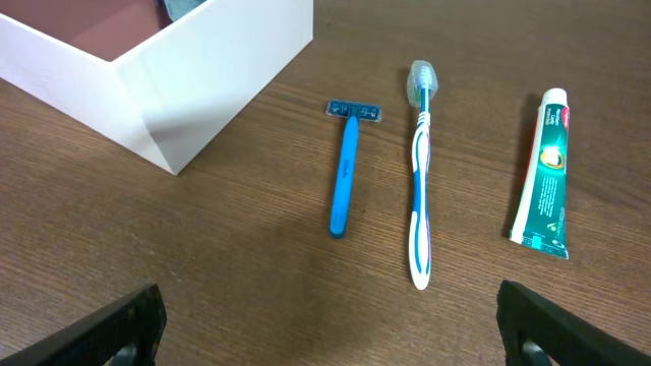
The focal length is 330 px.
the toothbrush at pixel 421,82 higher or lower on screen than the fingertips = higher
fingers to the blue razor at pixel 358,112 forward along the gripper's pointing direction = 18.8 centimetres
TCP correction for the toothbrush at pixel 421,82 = right by 7.8 centimetres and up by 3.4 centimetres
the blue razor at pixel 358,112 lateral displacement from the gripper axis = right by 2.7 centimetres
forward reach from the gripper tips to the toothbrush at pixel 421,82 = 20.1 centimetres
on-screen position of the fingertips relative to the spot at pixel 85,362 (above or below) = above
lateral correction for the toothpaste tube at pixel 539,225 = right
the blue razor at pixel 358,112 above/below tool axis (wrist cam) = up by 1.3 centimetres
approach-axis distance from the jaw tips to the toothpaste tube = 10.8 centimetres
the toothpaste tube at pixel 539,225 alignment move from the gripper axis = right by 13.8 centimetres and down by 4.1 centimetres
